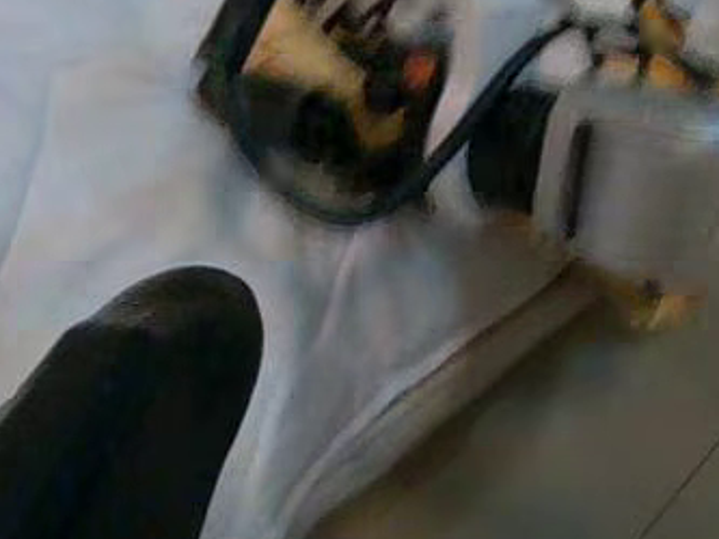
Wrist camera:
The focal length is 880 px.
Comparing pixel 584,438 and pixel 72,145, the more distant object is pixel 584,438.
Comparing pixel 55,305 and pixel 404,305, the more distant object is pixel 404,305.
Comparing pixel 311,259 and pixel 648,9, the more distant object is pixel 648,9.
